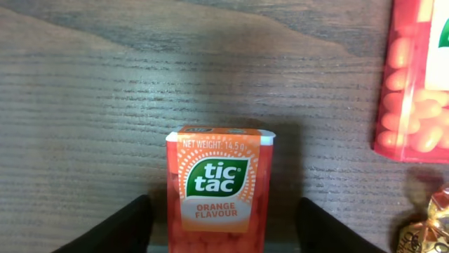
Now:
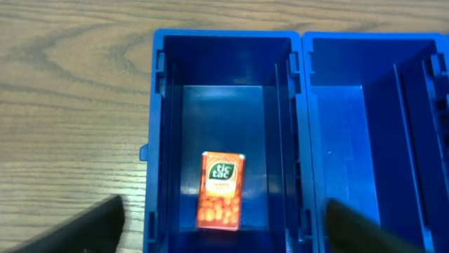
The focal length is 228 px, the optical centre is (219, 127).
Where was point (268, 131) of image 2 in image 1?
out of view
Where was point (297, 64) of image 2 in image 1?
out of view
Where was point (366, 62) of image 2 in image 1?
out of view
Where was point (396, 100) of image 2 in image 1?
out of view
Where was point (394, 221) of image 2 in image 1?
out of view
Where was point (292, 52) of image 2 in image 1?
out of view
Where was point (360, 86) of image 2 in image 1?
out of view
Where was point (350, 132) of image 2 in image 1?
out of view
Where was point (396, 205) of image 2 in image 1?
out of view
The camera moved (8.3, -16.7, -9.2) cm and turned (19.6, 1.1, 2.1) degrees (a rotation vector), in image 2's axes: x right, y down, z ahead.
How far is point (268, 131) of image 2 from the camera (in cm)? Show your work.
In image 1: out of view, so can't triangulate
Depth by eye ≈ 21.1 cm
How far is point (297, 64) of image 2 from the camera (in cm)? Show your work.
In image 1: out of view, so can't triangulate
Depth by eye ≈ 14.9 cm
